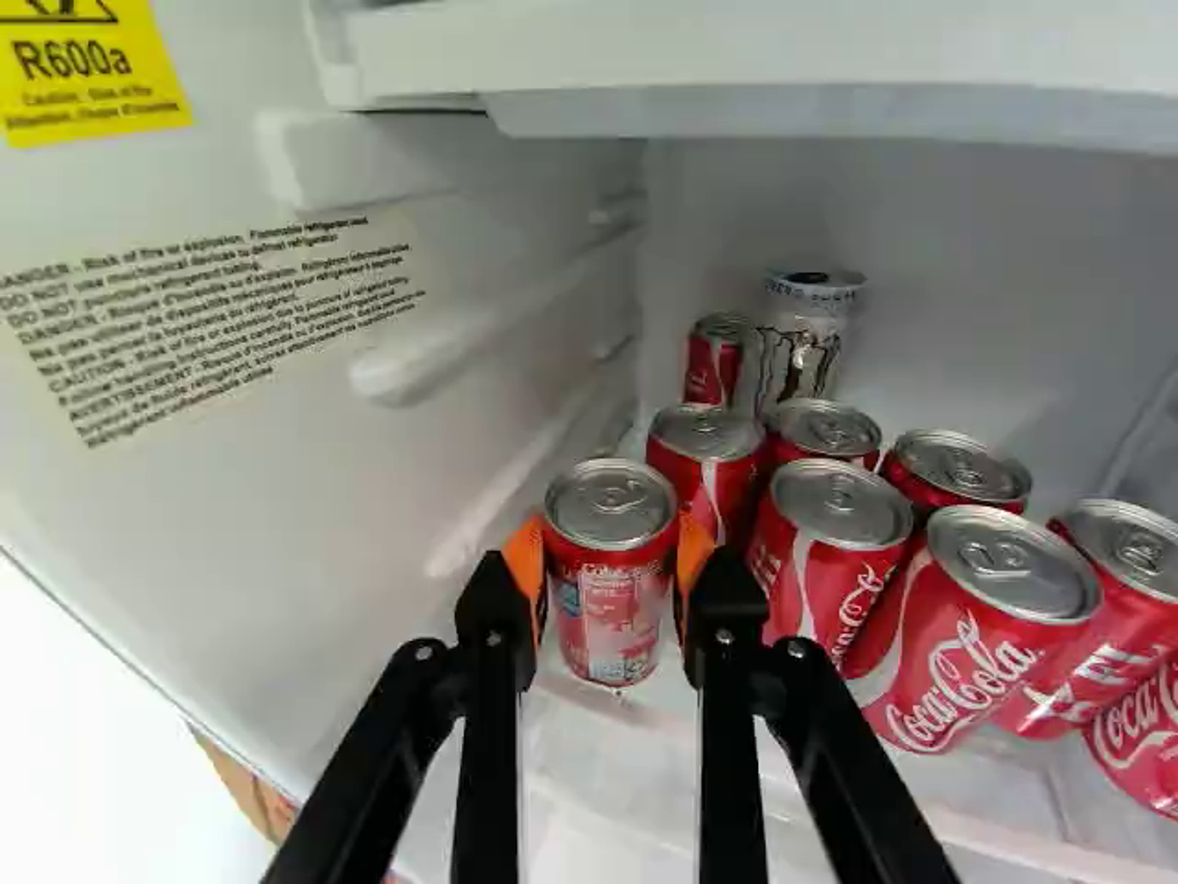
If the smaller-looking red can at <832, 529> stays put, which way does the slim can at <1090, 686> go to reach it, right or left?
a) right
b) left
b)
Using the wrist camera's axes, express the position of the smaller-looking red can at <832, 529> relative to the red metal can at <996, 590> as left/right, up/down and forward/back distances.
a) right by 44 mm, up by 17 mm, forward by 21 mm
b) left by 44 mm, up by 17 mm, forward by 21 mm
b)
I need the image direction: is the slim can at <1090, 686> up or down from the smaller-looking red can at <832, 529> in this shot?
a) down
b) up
a)
